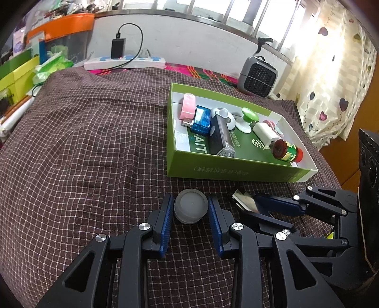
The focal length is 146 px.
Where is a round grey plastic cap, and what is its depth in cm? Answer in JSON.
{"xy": [191, 208], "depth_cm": 11.1}
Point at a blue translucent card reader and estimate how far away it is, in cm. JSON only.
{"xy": [201, 119], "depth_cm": 18.2}
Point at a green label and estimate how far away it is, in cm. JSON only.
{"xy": [289, 153], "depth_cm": 18.6}
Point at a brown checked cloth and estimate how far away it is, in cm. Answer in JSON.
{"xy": [83, 154], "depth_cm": 12.5}
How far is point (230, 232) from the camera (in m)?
0.075
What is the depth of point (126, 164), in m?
0.132
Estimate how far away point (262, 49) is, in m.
0.423
